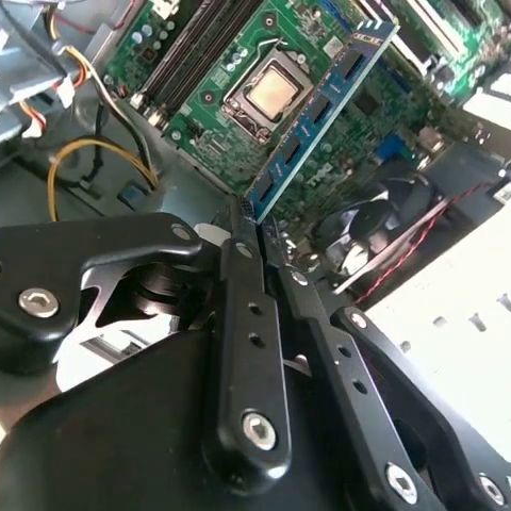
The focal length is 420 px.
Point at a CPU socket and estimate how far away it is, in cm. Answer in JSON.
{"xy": [275, 85], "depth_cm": 34.5}
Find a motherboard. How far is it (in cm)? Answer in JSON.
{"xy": [220, 73], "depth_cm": 34.6}
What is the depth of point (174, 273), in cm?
11.3
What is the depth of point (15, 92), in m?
0.235
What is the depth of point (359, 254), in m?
0.295
